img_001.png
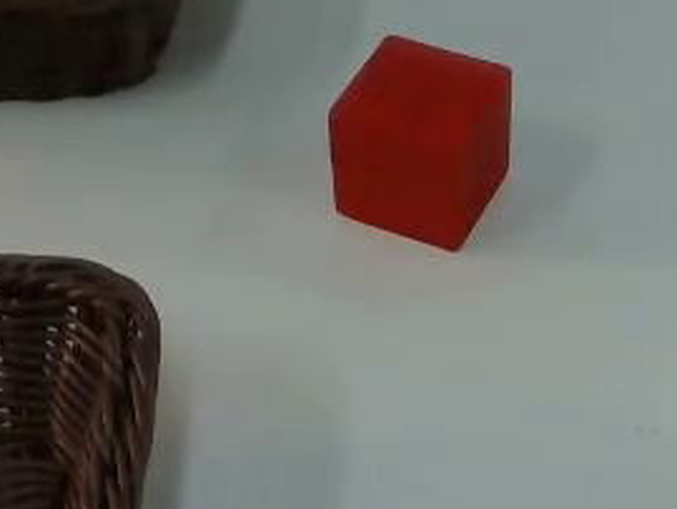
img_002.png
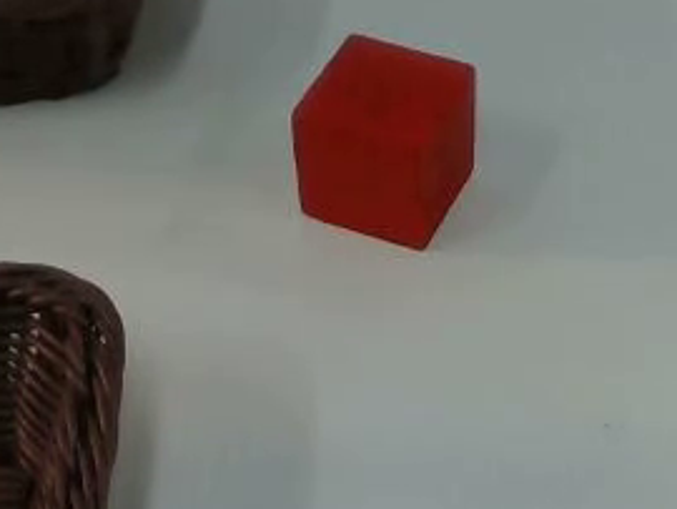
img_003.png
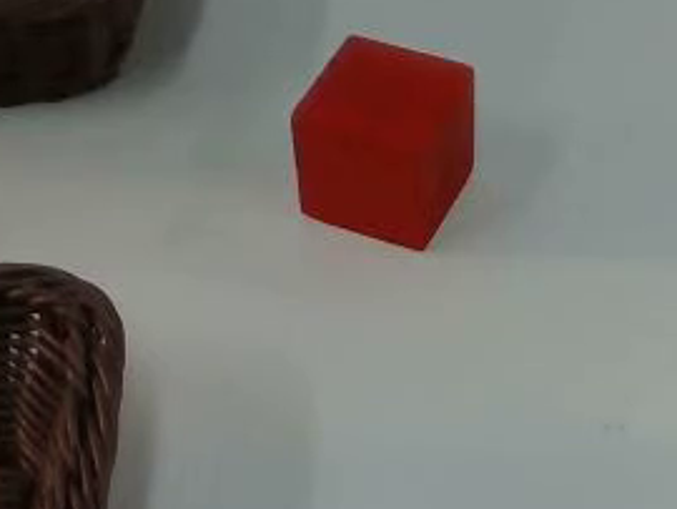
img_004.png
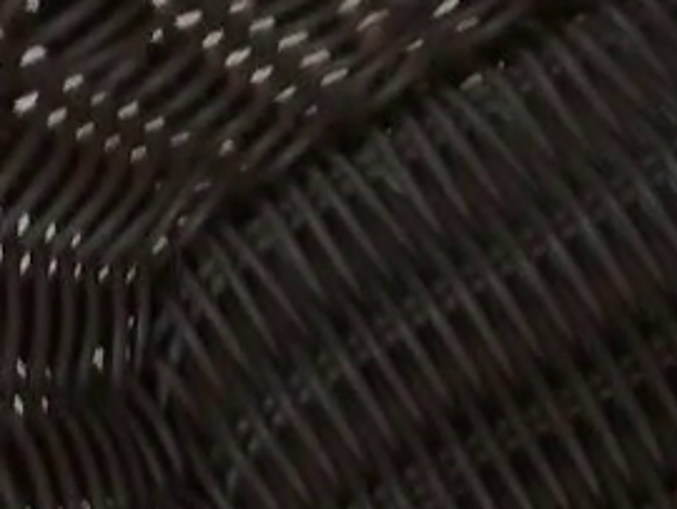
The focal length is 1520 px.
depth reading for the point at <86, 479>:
9.1 inches.
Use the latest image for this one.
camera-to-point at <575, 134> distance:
9.7 inches.
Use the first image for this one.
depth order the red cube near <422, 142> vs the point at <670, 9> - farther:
The point at <670, 9>.
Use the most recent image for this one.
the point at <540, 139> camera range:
9.7 inches.
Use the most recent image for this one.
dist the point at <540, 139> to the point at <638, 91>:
0.7 inches.
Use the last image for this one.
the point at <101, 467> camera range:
9.3 inches.
